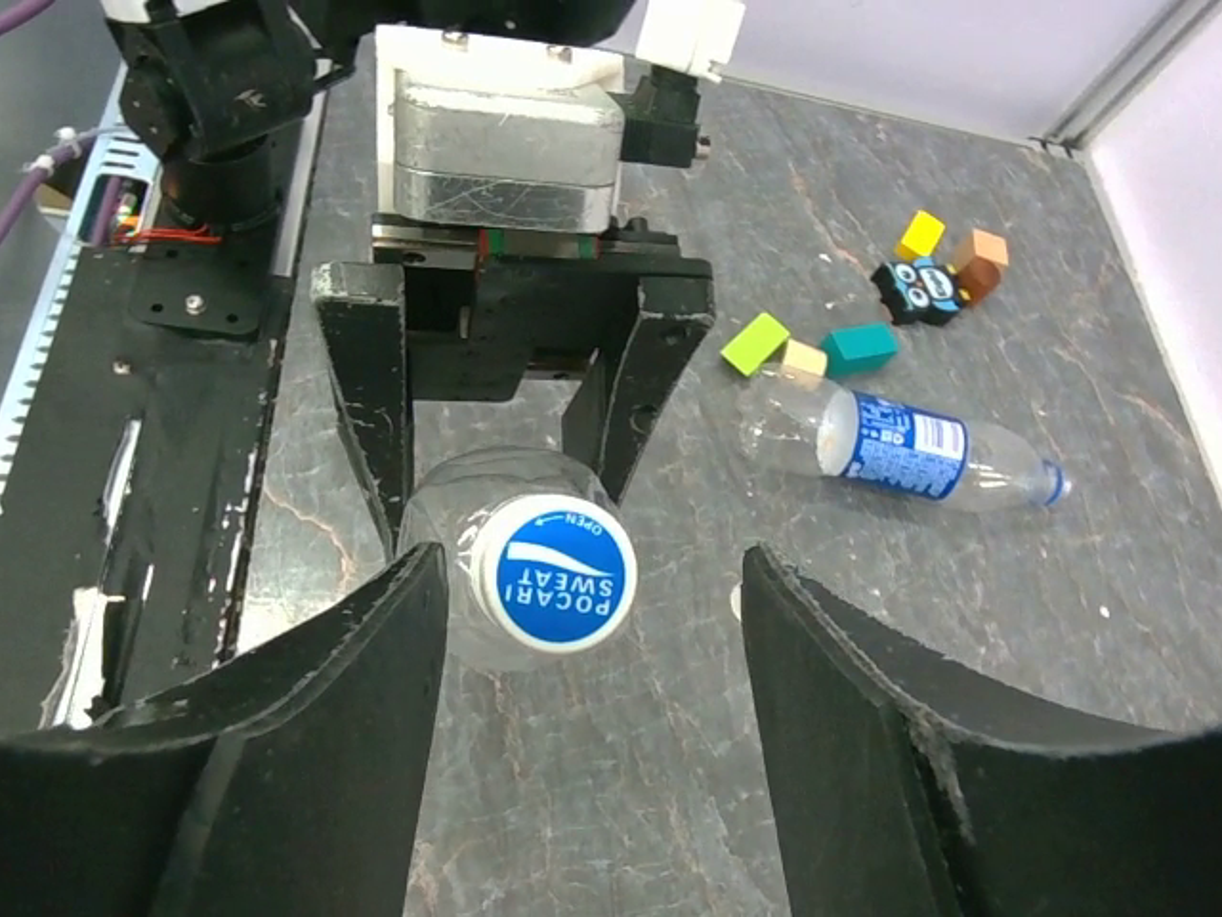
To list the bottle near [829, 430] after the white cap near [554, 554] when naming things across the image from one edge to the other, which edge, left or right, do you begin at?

Left

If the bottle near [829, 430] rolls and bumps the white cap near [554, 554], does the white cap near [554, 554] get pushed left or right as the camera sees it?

Left

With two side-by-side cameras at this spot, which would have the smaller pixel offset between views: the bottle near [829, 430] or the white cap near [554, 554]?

The bottle

